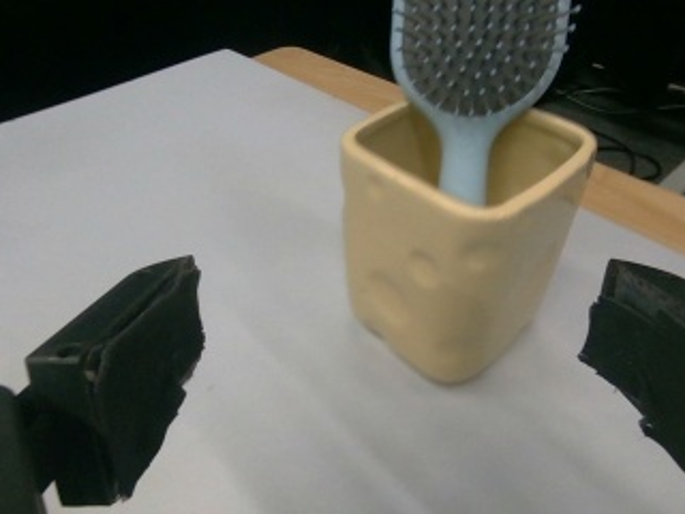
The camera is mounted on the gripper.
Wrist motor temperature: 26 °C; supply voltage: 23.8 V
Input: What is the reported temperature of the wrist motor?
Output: 26 °C
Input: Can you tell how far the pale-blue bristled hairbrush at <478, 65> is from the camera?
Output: It's 18.9 cm away.
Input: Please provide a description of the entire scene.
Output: A pale-blue hairbrush stands handle-down in a pale yellow, square-shaped container with rounded dimples on its sides. The container rests on a white surface with a wood-coloured edge visible behind it, and the background is dark. Two black gripper fingers with ragged edges are visible at the left and right of the view.
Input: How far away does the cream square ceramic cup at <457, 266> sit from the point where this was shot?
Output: The camera is 17.0 cm from the cream square ceramic cup at <457, 266>.
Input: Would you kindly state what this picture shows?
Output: The picture shows a pale-blue hairbrush standing in a pale yellow square container on a white surface, with black gripper fingers on either side.
